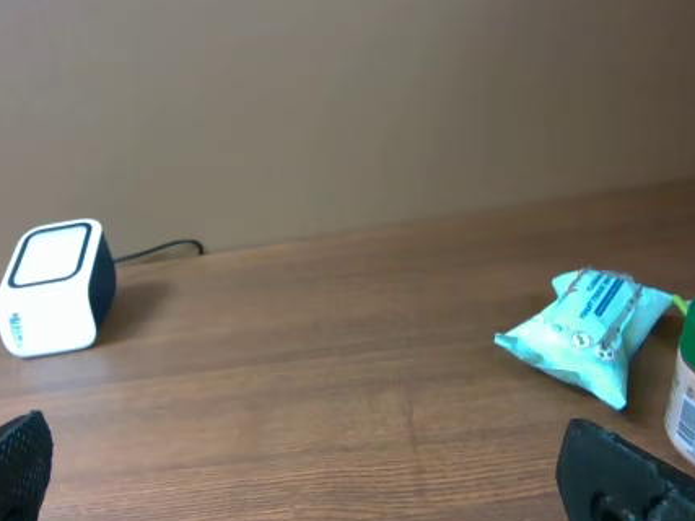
Question: From the camera, how far is the spot at column 412, row 21, in cm?
Answer: 54.4 centimetres.

Question: So how far away from us is the spot at column 88, row 288 in this picture, in cm?
Answer: 46.5 centimetres.

Question: In terms of distance to the camera, which is greater: the spot at column 191, row 489 or the spot at column 404, row 144?
Answer: The spot at column 404, row 144.

Question: Find the distance between the spot at column 518, row 261 and the camera. Use cm.
Answer: 52.6 centimetres.

